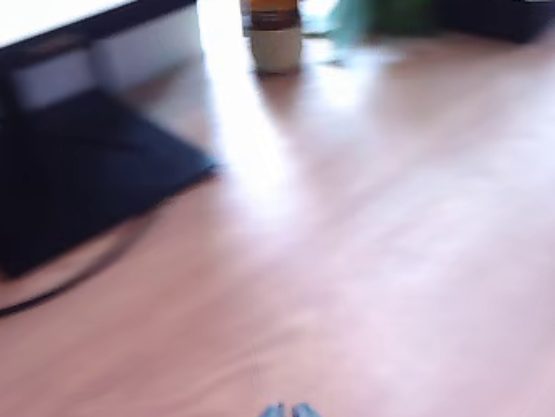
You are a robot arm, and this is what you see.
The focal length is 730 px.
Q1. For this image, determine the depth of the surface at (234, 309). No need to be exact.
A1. 0.42 m

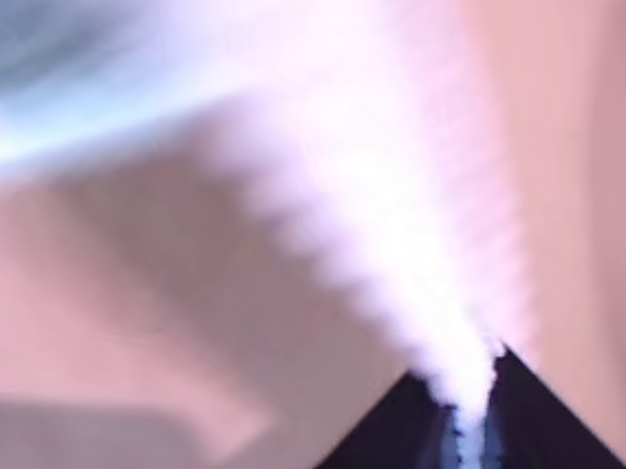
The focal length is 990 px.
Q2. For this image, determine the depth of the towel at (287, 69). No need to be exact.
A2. 0.20 m

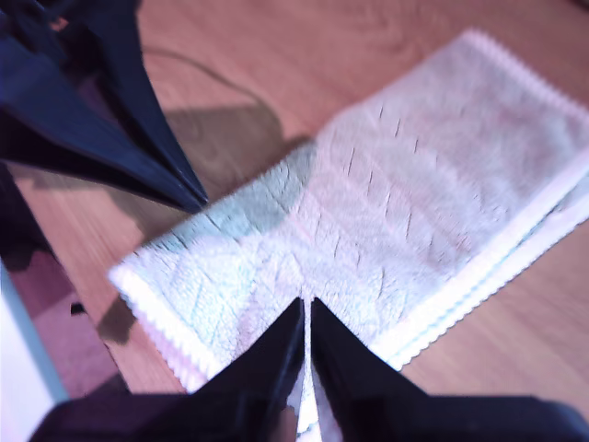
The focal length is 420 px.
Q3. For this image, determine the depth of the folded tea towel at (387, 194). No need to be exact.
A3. 0.25 m

